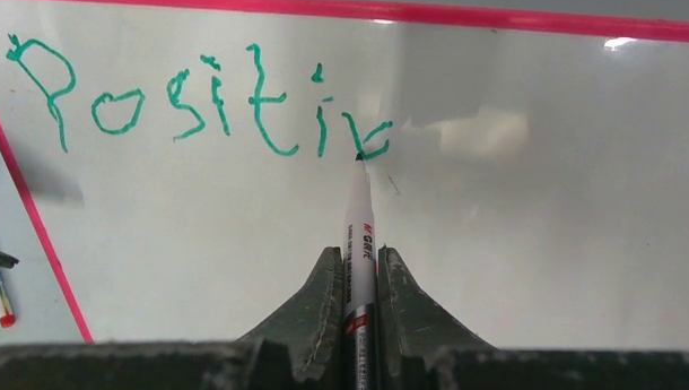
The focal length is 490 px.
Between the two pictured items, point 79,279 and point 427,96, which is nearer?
point 427,96

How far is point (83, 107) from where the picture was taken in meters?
0.208

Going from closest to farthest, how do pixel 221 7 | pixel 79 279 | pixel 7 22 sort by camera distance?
pixel 221 7 < pixel 7 22 < pixel 79 279

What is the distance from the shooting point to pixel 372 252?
129 mm

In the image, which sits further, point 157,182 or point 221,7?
point 157,182

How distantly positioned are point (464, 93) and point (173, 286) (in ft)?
0.588

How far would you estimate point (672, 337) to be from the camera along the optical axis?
0.210 metres

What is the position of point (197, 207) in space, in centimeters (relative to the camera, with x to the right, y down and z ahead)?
(-6.7, 0.6, 22.4)

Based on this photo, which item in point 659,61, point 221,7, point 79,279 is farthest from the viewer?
point 79,279

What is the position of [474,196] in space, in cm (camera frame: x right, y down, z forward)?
(5.2, 0.0, 19.3)

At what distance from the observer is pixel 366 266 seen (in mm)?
120

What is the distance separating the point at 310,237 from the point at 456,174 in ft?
0.239

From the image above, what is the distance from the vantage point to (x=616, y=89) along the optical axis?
0.159 meters

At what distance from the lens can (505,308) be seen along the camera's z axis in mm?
221

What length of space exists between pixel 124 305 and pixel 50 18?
0.155 metres

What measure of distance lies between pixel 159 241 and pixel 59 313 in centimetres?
22.6

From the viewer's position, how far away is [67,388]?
3.4 cm

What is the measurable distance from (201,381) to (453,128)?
0.158m

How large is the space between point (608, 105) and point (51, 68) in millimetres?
214

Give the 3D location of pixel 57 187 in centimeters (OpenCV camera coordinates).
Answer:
(-13.7, -0.4, 23.6)

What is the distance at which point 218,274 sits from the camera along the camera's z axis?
24.6 centimetres

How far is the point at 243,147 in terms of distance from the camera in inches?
7.96

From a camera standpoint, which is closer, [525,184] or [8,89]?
[525,184]
